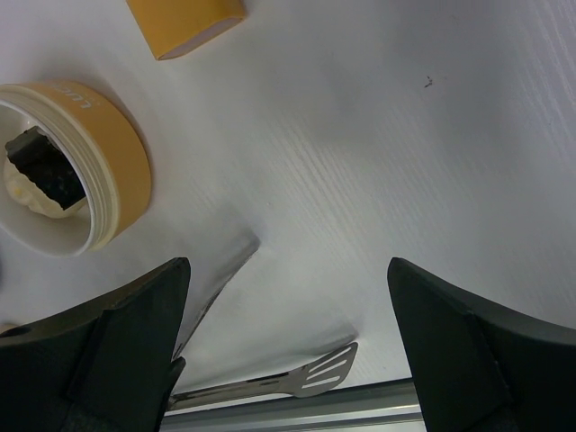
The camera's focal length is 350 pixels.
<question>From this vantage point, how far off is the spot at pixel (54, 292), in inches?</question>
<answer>About 14.9 in.</answer>
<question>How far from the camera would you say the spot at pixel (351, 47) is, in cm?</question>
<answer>About 17.7 cm from the camera.</answer>
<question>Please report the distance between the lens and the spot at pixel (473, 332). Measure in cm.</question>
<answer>Approximately 8.0 cm.</answer>
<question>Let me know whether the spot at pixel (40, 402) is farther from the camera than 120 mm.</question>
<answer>No</answer>
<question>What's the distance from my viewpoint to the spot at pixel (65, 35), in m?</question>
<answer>0.227 m or so.</answer>
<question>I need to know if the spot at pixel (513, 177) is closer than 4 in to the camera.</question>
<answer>No</answer>
